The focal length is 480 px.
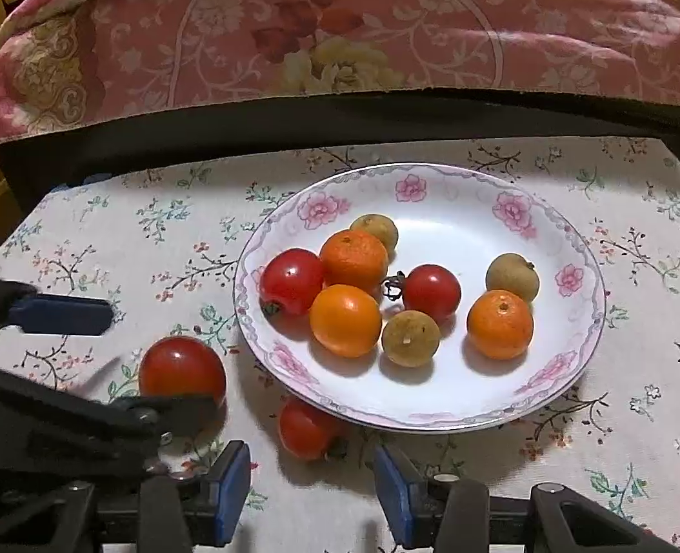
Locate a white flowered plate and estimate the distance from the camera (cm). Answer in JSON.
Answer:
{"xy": [449, 204], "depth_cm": 29.3}

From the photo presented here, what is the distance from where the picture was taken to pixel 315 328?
0.221 metres

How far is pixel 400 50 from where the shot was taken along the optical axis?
1.036 ft

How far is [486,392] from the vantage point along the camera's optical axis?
0.204 m

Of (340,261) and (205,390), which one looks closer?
(205,390)

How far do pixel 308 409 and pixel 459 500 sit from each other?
0.112 m

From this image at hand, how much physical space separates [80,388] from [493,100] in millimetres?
331

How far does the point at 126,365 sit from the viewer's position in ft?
0.792

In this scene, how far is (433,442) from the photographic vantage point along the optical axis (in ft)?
0.657

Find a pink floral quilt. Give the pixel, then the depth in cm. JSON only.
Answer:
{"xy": [371, 24], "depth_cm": 31.1}

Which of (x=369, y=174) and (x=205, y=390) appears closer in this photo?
(x=205, y=390)

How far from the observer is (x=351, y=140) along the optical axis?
0.369 meters

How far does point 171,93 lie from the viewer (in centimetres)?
35.5

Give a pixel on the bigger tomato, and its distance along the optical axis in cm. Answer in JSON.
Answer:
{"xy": [182, 372], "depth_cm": 19.4}

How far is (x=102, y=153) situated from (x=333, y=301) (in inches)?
11.91

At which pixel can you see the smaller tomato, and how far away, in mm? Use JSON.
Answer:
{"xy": [307, 427], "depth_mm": 186}

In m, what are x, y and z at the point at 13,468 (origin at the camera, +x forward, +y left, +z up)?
(0.089, 0.079, -0.044)

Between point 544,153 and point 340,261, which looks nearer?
point 340,261

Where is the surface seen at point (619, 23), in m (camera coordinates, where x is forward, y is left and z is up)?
(0.273, -0.204, 0.192)

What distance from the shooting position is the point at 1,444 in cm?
9.5

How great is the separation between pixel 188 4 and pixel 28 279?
0.243 m
